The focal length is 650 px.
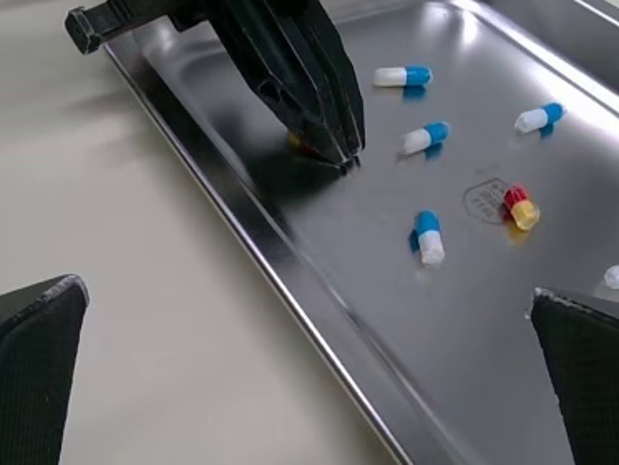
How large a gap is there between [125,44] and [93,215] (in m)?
0.07

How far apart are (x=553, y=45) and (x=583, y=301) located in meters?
0.24

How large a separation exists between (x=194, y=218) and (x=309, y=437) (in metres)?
0.08

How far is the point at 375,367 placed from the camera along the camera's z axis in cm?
14.9

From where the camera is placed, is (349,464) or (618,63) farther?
(618,63)

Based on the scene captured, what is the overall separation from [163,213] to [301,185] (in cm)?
4.8

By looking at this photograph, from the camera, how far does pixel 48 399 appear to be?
80 millimetres

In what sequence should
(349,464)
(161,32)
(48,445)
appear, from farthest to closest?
(161,32), (349,464), (48,445)

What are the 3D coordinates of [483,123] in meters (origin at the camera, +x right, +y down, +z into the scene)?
(0.069, -0.043, 0.264)

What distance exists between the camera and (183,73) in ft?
0.86

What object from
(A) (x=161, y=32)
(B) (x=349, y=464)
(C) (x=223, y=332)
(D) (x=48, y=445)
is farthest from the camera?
(A) (x=161, y=32)

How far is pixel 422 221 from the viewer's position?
0.698 feet

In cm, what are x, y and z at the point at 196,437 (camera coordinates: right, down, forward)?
(-2.9, 5.2, 15.9)

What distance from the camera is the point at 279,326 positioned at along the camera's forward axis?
7.33 inches

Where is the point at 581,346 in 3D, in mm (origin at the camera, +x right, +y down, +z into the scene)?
(37, 16, 90)

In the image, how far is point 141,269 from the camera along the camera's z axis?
7.69 inches

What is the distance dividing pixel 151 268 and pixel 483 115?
150 millimetres

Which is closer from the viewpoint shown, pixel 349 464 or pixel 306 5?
pixel 349 464

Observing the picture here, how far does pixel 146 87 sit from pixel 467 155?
0.12 meters

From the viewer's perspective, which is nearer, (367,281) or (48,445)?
(48,445)

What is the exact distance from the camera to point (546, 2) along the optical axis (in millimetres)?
307

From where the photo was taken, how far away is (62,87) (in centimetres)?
25.6

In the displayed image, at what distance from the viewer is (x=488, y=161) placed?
247 mm
